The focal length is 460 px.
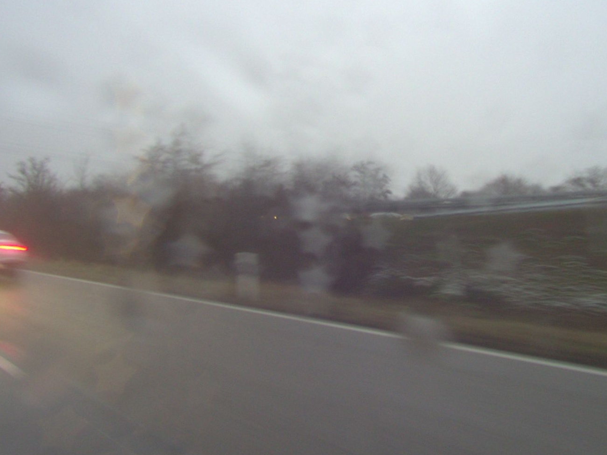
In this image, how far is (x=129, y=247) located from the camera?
22215 millimetres

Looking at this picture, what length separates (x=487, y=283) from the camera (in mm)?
15309

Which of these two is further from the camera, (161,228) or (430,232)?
(161,228)

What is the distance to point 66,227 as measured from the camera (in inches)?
1169

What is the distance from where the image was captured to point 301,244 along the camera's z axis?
15.7 m

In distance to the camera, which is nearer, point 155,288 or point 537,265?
point 155,288

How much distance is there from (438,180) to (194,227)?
57024 millimetres

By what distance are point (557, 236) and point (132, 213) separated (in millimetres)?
19898

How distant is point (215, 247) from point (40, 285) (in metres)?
8.67

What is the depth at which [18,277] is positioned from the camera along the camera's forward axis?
12.4 metres

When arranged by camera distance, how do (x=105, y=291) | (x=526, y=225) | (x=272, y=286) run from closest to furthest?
1. (x=105, y=291)
2. (x=272, y=286)
3. (x=526, y=225)

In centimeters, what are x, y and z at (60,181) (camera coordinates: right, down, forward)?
(-2016, -377, 4075)

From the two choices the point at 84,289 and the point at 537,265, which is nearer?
the point at 84,289

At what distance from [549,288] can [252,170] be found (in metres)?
11.5

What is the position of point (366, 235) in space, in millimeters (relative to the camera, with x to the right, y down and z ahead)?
(2848, 374, 20629)

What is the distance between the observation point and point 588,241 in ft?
47.4

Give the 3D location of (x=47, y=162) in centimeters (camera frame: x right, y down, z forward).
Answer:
(-2416, -601, 4640)

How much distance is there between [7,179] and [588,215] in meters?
47.5

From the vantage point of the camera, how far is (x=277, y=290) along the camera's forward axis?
11273 millimetres

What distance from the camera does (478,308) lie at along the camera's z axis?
14.0m

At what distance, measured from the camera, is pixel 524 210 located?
58.8 feet

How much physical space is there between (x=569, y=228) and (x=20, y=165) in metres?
46.8

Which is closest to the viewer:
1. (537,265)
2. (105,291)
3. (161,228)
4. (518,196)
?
(105,291)
